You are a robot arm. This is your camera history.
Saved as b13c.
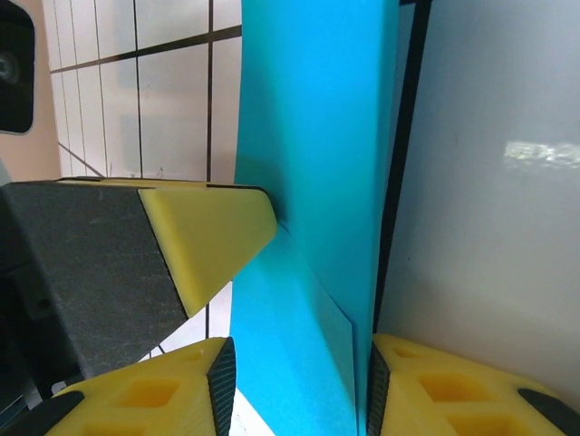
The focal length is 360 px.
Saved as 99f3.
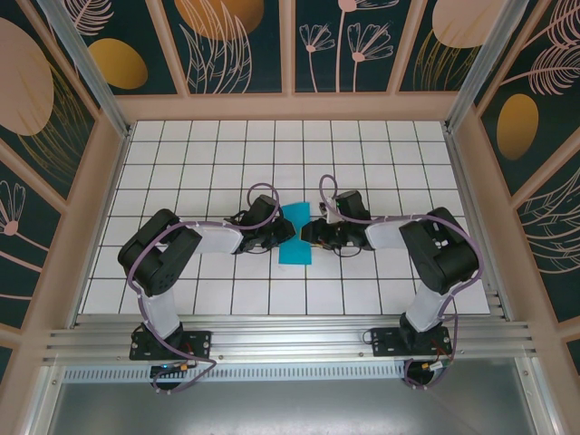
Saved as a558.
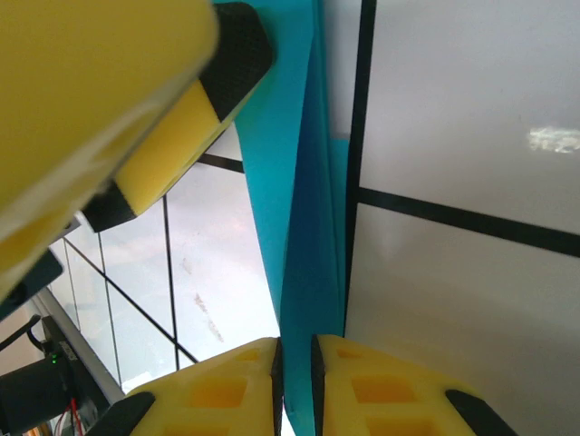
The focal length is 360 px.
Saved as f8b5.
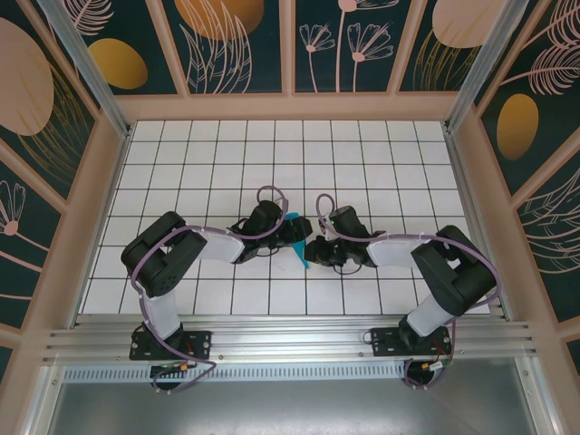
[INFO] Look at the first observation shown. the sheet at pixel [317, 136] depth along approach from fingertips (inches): 1.1
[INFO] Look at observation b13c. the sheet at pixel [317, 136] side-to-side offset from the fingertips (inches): 0.2 to the right
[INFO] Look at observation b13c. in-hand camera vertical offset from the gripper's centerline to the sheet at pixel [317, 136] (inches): 2.0 up
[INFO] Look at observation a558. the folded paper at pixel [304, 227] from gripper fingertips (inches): 1.3
